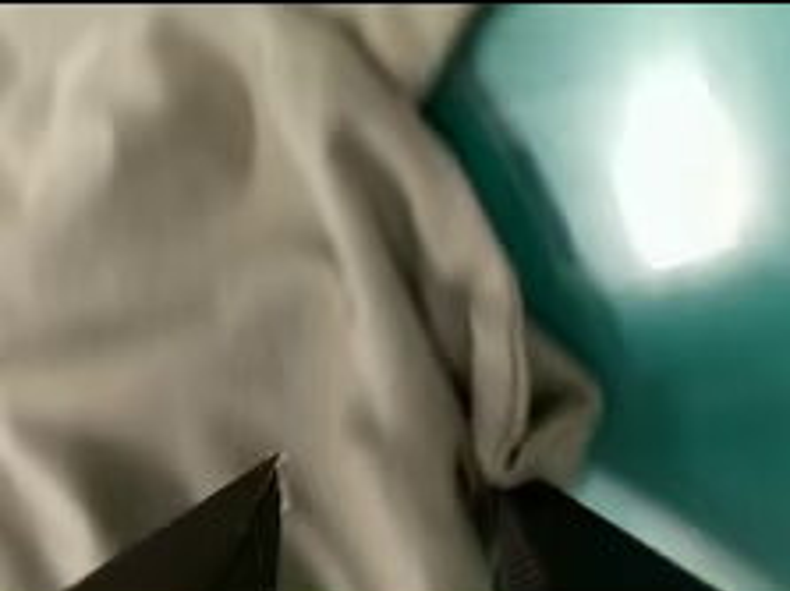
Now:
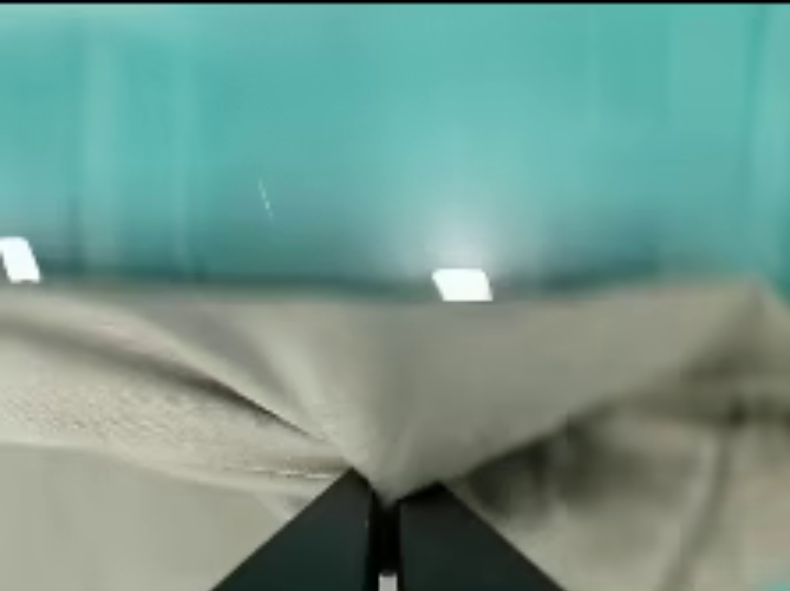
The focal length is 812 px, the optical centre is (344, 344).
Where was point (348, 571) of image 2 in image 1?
on the gripper
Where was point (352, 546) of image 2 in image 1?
on the gripper
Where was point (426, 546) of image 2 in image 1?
on the gripper
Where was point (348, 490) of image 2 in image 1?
on the gripper
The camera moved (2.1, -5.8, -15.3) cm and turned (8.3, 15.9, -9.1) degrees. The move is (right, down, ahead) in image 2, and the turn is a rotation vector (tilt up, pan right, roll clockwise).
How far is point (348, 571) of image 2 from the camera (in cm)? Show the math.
Match in image 1: it moves with the camera, so can't triangulate
Depth by eye ≈ 13.9 cm
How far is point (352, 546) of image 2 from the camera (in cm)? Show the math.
Match in image 1: it moves with the camera, so can't triangulate
Depth by eye ≈ 14.5 cm
